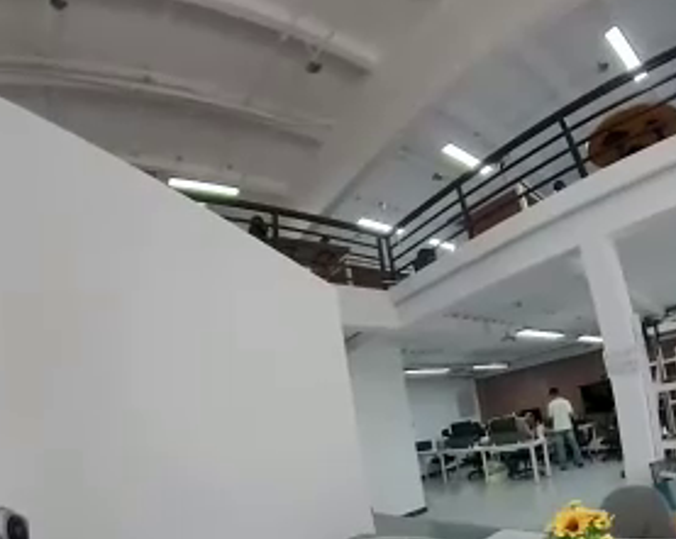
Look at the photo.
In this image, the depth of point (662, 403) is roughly 2.17 m.
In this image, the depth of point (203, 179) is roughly 6.79 m.
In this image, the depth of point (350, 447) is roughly 1.66 m.
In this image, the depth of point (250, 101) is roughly 5.86 m.
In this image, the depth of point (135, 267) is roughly 1.45 m.
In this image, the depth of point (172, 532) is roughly 0.97 m.
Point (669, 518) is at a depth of 0.74 m.
